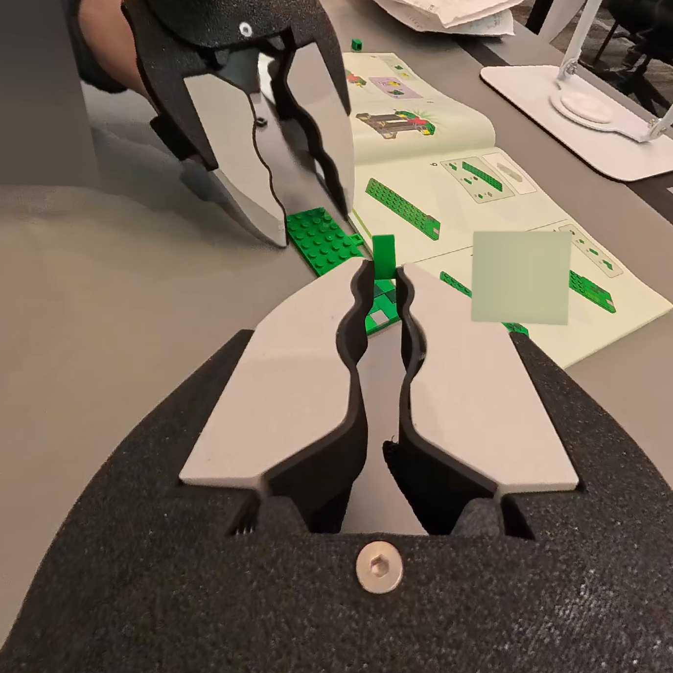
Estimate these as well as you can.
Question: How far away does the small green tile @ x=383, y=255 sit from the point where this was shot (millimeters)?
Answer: 135 mm

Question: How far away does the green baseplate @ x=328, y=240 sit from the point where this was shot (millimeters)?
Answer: 240 mm

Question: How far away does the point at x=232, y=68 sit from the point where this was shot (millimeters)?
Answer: 199 mm

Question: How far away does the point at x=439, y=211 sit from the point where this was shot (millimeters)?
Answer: 269 mm

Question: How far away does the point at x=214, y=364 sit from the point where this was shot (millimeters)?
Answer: 89 mm

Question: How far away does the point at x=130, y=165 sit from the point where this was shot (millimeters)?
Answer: 259 mm

